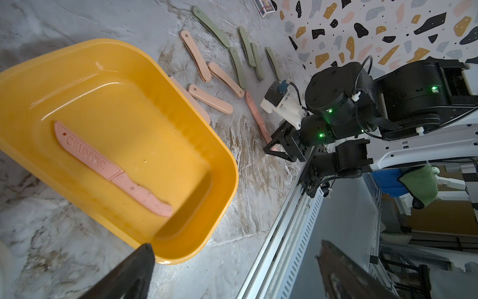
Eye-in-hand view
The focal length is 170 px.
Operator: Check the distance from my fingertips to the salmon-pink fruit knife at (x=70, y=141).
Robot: Approximately 22.9 cm.
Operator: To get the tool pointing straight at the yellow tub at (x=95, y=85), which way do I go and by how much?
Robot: Left 18.4 cm; up 6.5 cm.
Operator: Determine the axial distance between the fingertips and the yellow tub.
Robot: Approximately 17.2 cm.
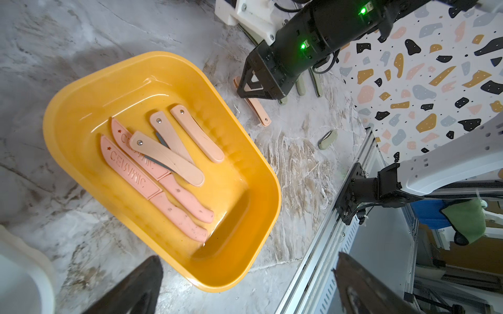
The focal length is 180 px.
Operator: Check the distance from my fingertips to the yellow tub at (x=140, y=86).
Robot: Approximately 22.1 cm.
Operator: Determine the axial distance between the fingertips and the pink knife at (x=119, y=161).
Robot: Approximately 11.9 cm.
